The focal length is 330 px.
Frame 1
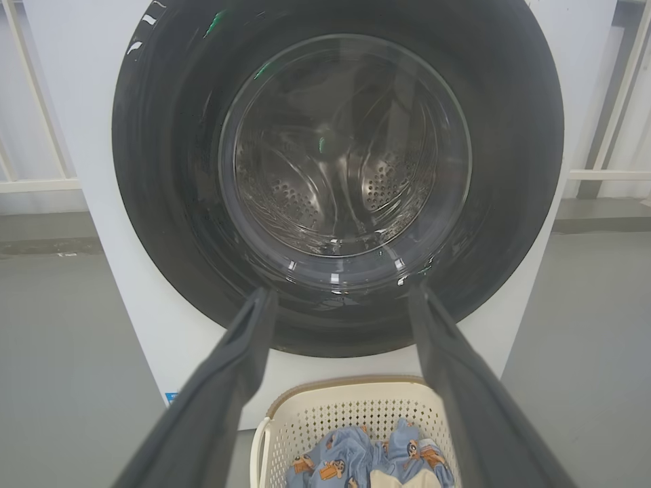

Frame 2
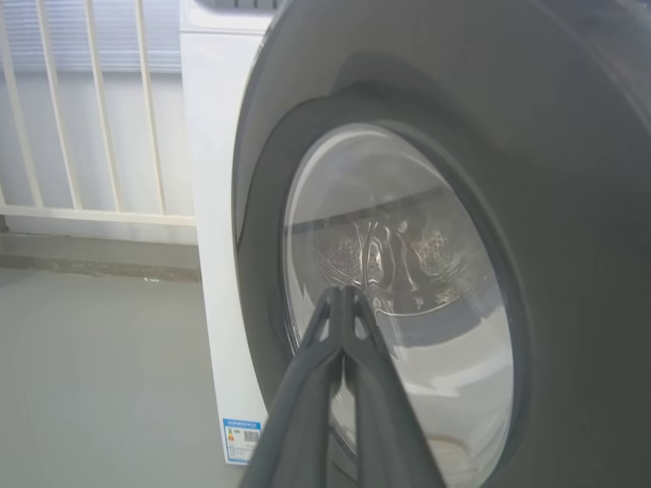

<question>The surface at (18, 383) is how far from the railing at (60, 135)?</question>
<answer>Straight line: 890 millimetres.</answer>
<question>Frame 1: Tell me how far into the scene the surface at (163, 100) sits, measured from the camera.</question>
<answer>Looks like 319 millimetres.</answer>
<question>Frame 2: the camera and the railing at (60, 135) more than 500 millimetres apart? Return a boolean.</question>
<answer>true</answer>
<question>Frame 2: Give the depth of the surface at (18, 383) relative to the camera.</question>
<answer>The camera is 818 millimetres from the surface at (18, 383).</answer>
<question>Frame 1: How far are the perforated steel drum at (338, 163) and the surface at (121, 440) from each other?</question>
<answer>I'd say 596 millimetres.</answer>
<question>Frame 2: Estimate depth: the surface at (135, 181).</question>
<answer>The camera is 1339 millimetres from the surface at (135, 181).</answer>
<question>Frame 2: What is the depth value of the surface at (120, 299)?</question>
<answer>About 1214 millimetres.</answer>
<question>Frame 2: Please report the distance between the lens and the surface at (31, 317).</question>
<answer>It's 1089 millimetres away.</answer>
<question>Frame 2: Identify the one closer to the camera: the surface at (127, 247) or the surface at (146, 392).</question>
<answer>Closer: the surface at (146, 392)</answer>
